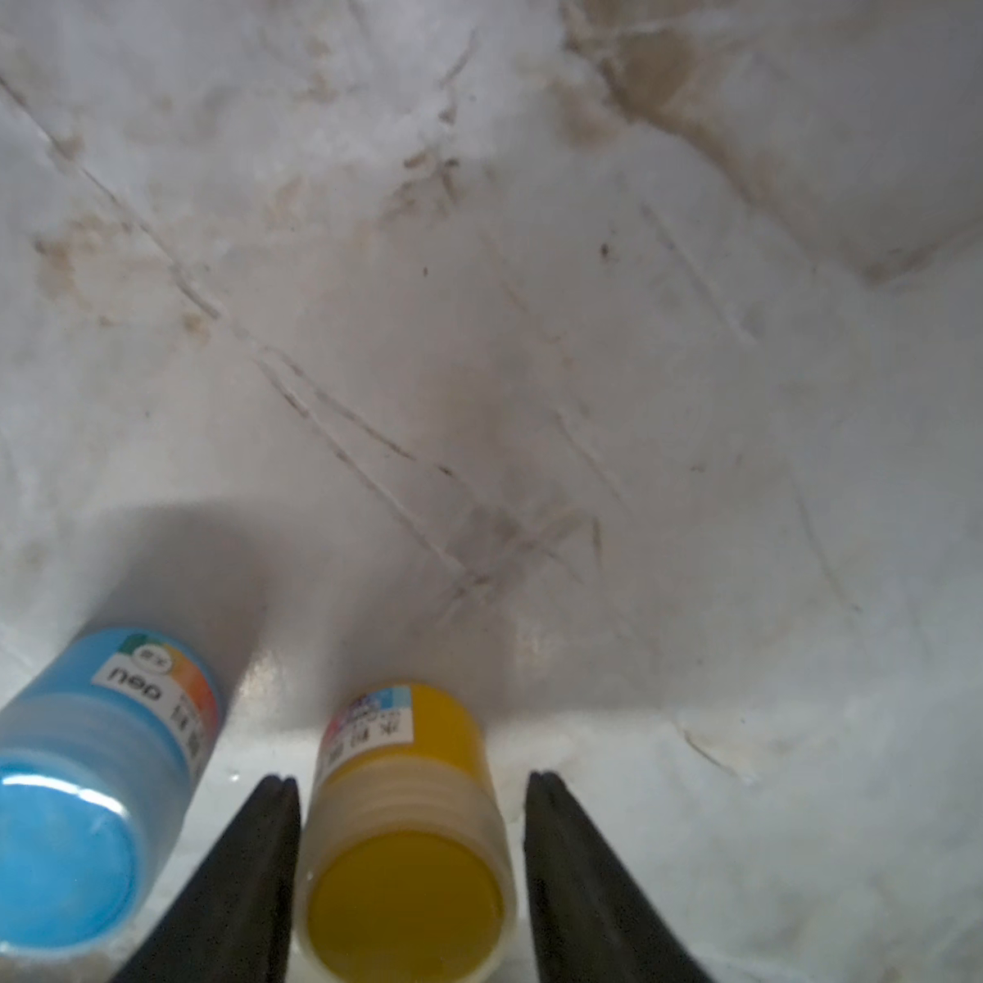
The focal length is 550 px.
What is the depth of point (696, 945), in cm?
12.9
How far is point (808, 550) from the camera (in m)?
0.11
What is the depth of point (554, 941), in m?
0.08
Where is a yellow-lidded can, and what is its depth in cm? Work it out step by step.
Position in the image: (405, 895)
Edge pixels: (304, 832), (505, 832)
Size in pixels = 505 - 304 = 201 px
Real size ≈ 3.1 cm
Depth = focal length · real size / size in pixels = 550 · 3.1 / 201 = 8.5 cm
